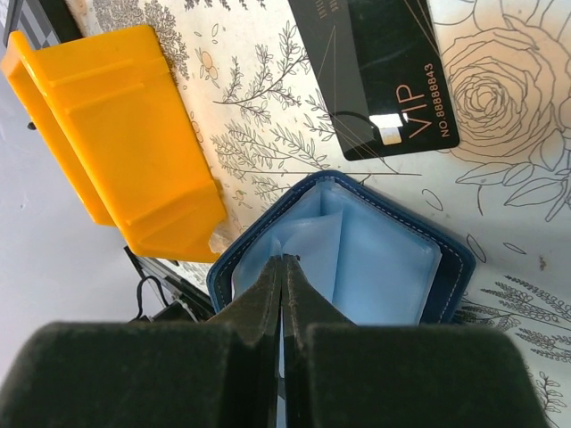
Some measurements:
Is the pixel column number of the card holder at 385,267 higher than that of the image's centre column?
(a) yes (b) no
a
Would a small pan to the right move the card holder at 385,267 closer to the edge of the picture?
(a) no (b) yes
a
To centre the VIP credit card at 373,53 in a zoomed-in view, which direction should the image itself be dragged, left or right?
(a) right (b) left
b
